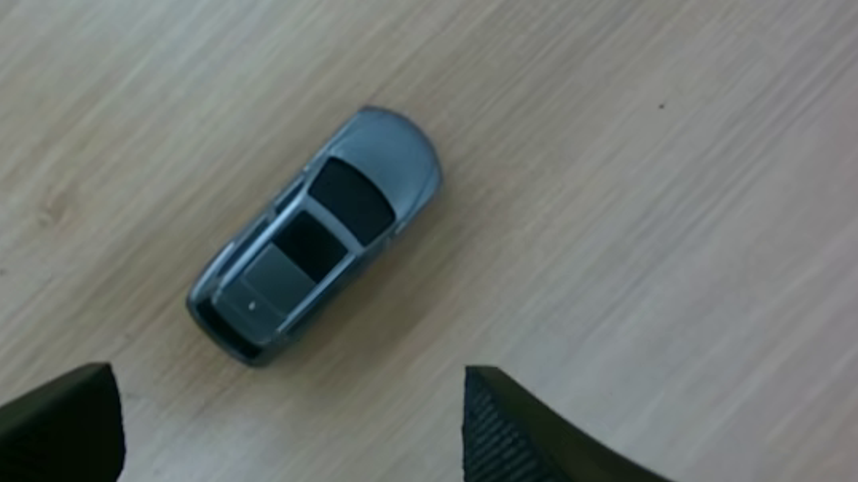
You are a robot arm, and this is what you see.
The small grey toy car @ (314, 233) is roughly 2.4 centimetres across.
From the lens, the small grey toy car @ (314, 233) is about 13.1 centimetres away.
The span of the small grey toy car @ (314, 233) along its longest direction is 6.4 centimetres.
